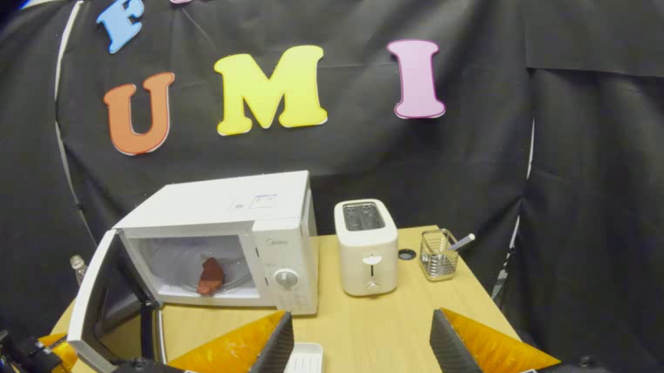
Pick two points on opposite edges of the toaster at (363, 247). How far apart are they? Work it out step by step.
Physical size ≈ 12.2 cm
Edges: (339, 250), (397, 244)
Size in the image = √((397 − 339)² + (250 − 244)²) = 58 px
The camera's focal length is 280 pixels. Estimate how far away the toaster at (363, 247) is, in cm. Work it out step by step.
Depth = focal length × physical size ÷ size in the image = 280 × 12.2 ÷ 58 = 58.9 cm
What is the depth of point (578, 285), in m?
0.718
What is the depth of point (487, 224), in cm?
104.7
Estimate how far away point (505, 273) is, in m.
1.238
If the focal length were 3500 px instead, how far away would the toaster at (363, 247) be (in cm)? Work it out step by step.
Depth = focal length × physical size ÷ size in the image = 3500 × 12.2 ÷ 58 = 736.2 cm
